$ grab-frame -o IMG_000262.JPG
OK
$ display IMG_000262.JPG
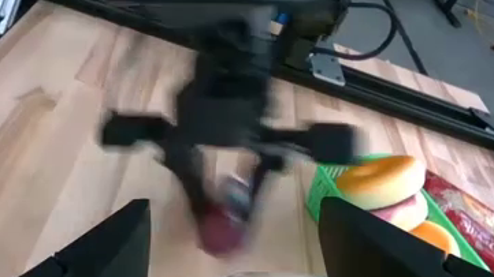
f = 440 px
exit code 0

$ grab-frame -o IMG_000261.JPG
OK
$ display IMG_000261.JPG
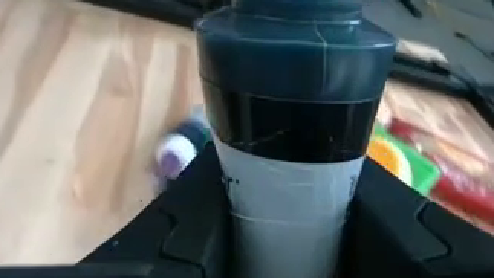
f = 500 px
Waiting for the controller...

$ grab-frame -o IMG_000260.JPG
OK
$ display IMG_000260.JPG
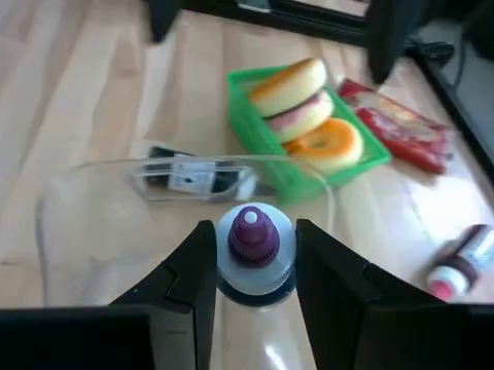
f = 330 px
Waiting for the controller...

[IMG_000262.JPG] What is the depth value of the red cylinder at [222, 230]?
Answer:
33.8 centimetres.
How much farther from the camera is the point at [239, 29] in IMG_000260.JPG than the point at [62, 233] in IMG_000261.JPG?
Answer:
20.1 centimetres.
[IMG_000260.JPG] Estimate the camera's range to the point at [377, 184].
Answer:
39.0 centimetres.
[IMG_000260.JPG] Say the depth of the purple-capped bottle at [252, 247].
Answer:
9.7 centimetres.
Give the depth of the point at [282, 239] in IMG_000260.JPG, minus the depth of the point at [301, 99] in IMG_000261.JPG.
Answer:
3.0 centimetres.
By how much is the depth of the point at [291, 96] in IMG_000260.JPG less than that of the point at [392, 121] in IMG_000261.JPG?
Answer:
23.9 centimetres.
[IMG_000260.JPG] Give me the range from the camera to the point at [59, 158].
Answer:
29.7 centimetres.
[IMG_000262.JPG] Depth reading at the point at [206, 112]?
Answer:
26.3 centimetres.
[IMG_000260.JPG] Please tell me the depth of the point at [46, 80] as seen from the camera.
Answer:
34.7 centimetres.
